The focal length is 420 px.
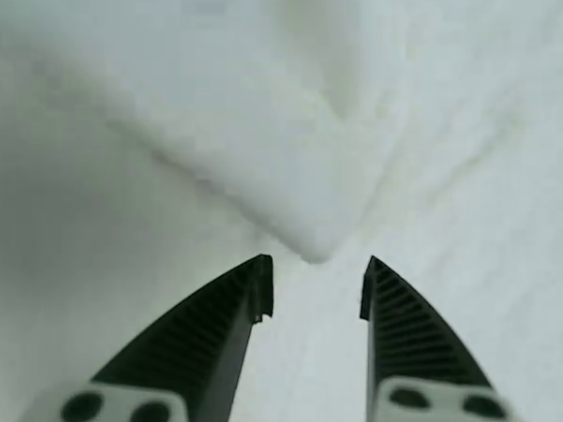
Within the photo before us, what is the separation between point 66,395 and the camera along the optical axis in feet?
0.249

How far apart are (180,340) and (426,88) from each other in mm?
95

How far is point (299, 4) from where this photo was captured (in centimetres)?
11.6

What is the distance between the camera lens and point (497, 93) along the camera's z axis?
0.122m

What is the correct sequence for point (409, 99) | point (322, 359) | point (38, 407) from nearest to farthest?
point (38, 407) < point (409, 99) < point (322, 359)

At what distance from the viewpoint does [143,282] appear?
143 mm

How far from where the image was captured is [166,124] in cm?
12.7

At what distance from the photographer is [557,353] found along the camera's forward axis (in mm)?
149

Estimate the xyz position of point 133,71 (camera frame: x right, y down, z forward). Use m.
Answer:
(-0.042, -0.040, 0.122)

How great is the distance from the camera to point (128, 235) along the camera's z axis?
5.41 inches

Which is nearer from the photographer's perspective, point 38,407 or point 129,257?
point 38,407

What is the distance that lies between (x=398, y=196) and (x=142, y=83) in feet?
0.275

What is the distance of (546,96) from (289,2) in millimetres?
80

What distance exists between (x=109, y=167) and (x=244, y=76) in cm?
5.0

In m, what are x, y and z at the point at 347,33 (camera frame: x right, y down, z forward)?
(0.018, -0.050, 0.118)

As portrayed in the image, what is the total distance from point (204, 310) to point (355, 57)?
0.081m

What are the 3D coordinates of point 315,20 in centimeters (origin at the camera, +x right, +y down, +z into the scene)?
(0.9, -5.3, 11.7)

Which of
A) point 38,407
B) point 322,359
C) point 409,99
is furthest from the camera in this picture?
point 322,359

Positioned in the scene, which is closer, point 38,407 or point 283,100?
point 38,407

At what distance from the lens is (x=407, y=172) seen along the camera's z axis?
0.427 feet

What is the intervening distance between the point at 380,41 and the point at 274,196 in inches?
2.15

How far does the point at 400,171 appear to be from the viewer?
0.427 ft

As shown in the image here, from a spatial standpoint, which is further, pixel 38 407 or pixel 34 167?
pixel 34 167
